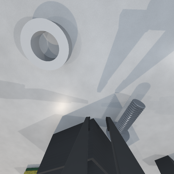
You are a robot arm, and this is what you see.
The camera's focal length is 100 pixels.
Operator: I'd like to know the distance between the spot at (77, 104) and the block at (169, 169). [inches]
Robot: approximately 9.6 inches
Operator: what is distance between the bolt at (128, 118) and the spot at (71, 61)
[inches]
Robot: approximately 4.6 inches
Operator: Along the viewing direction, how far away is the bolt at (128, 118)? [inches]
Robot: approximately 5.7 inches
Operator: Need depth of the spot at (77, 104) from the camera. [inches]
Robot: approximately 6.8 inches
